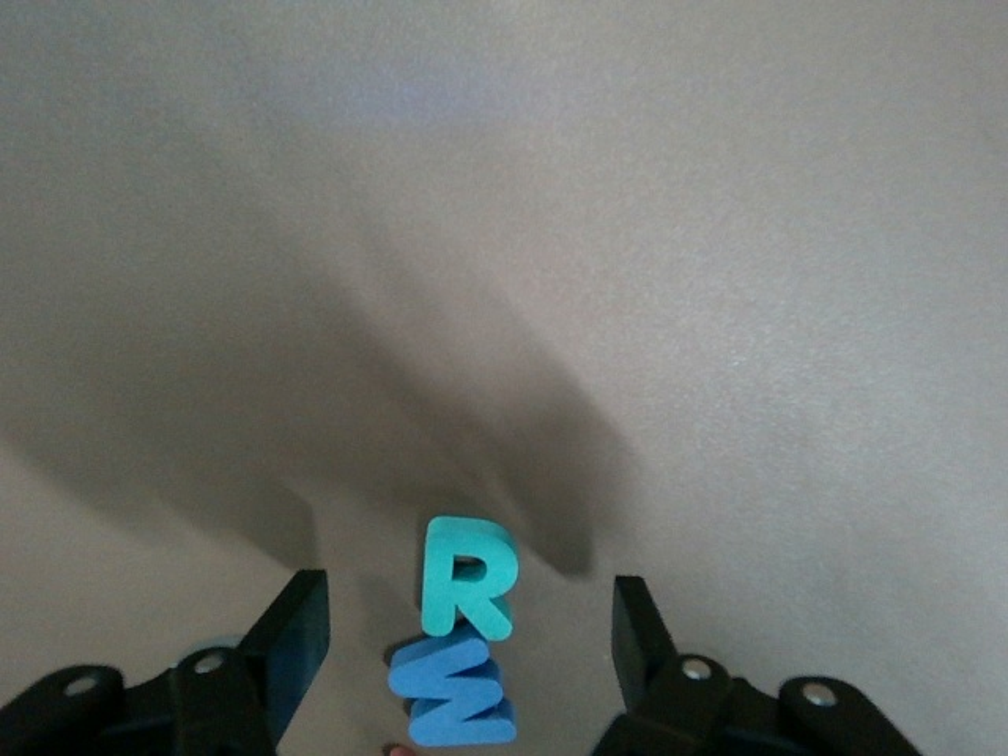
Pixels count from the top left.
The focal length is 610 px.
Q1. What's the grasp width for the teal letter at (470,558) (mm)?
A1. 24 mm

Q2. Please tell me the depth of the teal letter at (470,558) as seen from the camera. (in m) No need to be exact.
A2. 0.17 m

